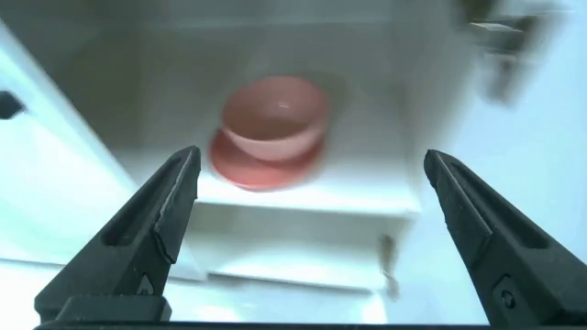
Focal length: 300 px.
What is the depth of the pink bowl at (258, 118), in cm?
43.3
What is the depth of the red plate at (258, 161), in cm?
46.5
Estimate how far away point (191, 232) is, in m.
0.723
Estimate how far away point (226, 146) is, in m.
0.469
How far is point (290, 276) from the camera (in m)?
0.640
